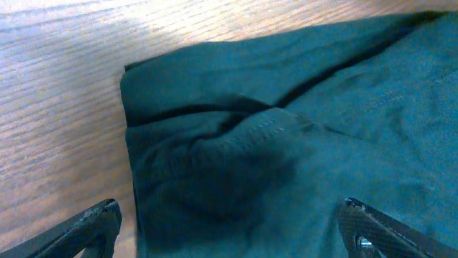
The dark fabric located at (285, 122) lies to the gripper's right.
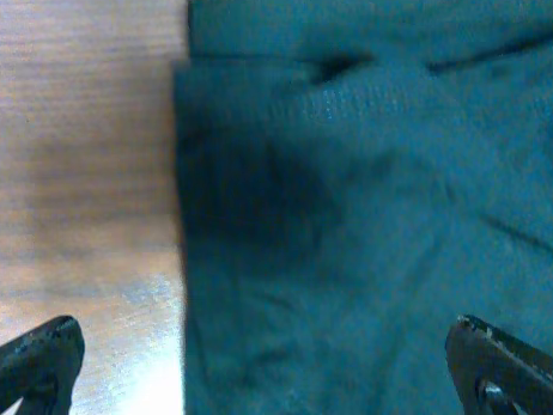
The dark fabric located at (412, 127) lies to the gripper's right.
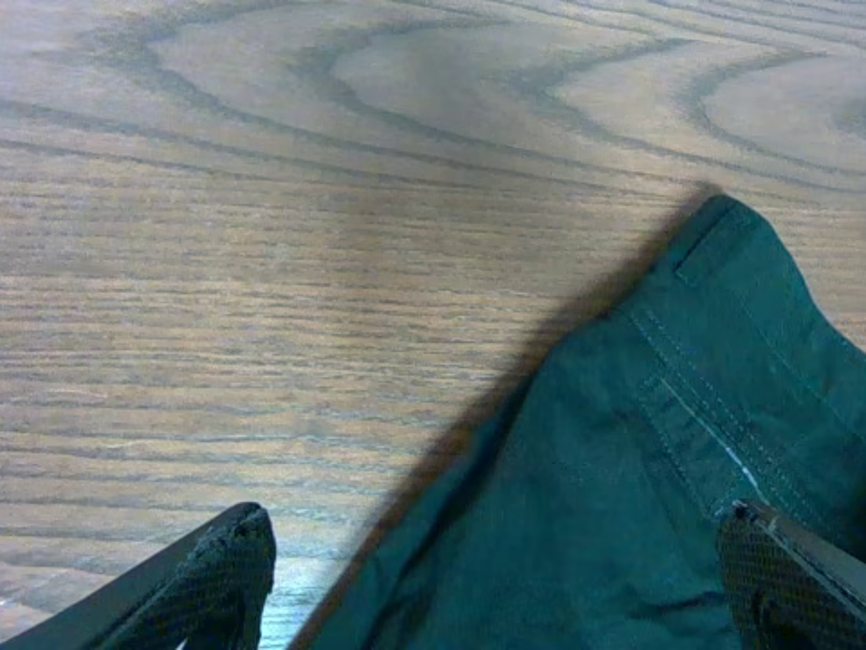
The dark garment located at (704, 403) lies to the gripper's right.
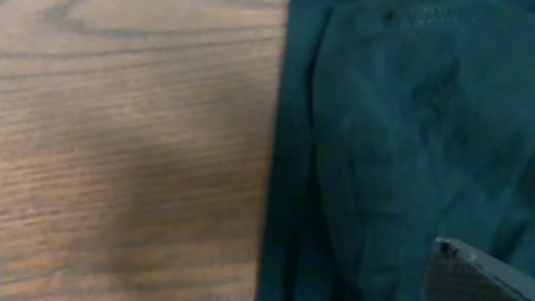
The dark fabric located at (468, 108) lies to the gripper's right.
